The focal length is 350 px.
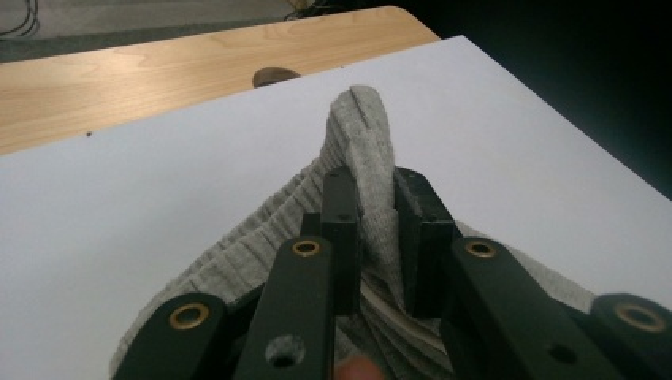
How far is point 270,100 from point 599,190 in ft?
0.980

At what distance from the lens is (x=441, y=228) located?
80 mm

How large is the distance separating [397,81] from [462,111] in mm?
67

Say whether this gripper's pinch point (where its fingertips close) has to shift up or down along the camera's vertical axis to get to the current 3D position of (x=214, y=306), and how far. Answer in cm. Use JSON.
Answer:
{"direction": "down", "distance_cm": 1.9}

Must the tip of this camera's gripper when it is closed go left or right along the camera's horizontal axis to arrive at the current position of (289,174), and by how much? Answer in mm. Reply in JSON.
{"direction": "left", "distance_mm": 40}

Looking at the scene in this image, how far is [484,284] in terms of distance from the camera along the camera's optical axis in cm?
6.3

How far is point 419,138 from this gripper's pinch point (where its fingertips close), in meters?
0.183

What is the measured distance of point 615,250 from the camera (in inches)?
10.53

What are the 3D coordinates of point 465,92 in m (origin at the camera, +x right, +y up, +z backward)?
(0.128, 0.097, -0.340)

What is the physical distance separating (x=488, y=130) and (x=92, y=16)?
5.050ft

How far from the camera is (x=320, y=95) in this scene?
27.8 centimetres

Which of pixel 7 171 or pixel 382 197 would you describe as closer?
pixel 382 197

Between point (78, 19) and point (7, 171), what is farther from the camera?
point (78, 19)

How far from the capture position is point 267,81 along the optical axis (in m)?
0.301

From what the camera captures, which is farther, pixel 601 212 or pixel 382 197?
pixel 601 212

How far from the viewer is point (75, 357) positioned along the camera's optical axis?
14.0 centimetres

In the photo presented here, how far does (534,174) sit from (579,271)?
3.44 inches

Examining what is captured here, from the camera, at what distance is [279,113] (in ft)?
0.831

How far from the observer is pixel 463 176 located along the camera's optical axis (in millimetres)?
269

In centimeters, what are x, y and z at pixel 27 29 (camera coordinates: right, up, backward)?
(-103.8, 54.3, -115.3)

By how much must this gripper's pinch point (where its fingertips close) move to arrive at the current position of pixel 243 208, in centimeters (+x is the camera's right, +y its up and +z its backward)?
(-6.4, -0.9, -8.9)

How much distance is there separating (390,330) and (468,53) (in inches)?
14.91

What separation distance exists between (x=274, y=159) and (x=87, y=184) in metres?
0.104

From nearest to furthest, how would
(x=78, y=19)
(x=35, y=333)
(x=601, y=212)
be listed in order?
(x=35, y=333), (x=601, y=212), (x=78, y=19)

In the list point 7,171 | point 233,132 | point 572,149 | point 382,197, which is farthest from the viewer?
point 572,149

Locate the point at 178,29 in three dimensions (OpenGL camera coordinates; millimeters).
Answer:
(-630, 644, -1365)

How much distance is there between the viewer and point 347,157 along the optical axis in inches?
4.94
